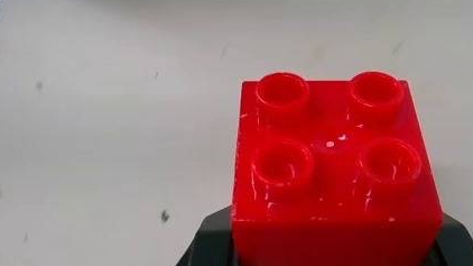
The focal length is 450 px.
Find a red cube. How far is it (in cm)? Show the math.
Position in the image: (339, 210)
Edges: (233, 194), (436, 194)
Apparent span = 436 - 233 = 203 px
True span ≈ 3.2 cm
Distance from the camera = focal length × true span / apparent span = 450 × 3.2 / 203 = 7.1 cm
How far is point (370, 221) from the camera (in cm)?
6.6
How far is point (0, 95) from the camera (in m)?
0.141
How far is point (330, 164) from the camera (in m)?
0.072
